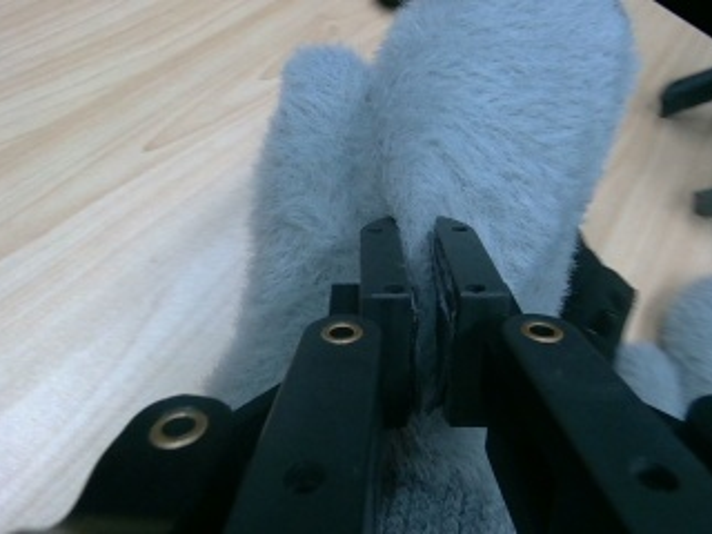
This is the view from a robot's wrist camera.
1. Pick the farther one: the surface at column 312, row 34 or the grey mitten near column 488, row 143. Answer in JSON.
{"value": "surface at column 312, row 34"}
2. Pick the farther one: the surface at column 639, row 450 or the surface at column 25, row 481. Answer in JSON.
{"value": "surface at column 25, row 481"}
3. Pick the farther one: the surface at column 21, row 443 or the surface at column 537, row 254. Answer in JSON.
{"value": "surface at column 21, row 443"}
4. Pick the farther one: the surface at column 517, row 446 or the surface at column 16, row 455. Answer in JSON.
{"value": "surface at column 16, row 455"}
5. The grey mitten near column 488, row 143 from the surface at column 517, row 446, distance? Use cm. A rough figure will do. Answer in JSON.
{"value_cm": 9}
